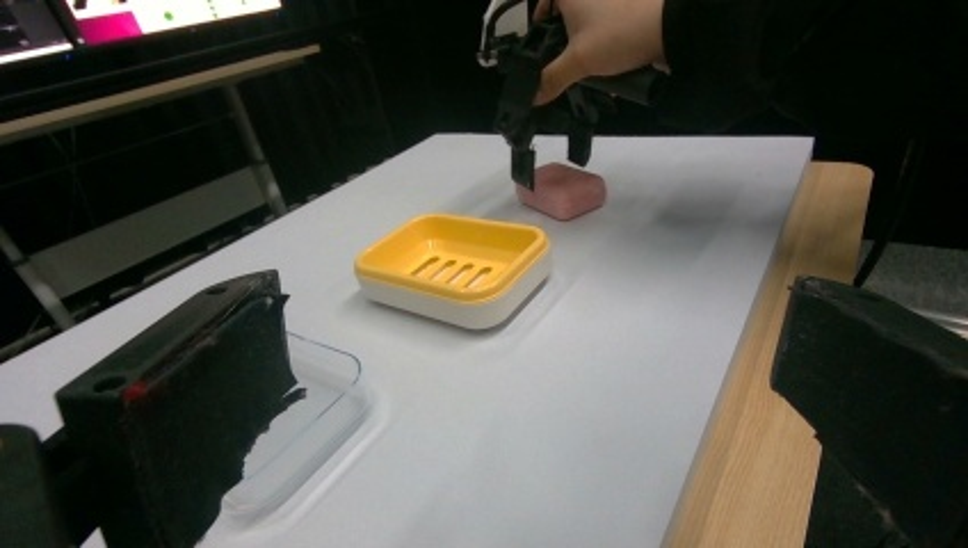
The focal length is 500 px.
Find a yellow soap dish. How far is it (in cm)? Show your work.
Pixel: (455, 268)
Edges: (358, 256), (539, 282)
Span in the image = √((539 - 358)² + (282 - 256)²) = 183 px
Actual span ≈ 13.7 cm
Depth = focal length · actual span / span in the image = 500 · 13.7 / 183 = 37.4 cm
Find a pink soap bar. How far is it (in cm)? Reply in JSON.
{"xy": [567, 195], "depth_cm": 43.2}
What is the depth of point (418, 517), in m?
0.221
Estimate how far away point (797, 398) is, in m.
0.085
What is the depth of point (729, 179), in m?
0.459
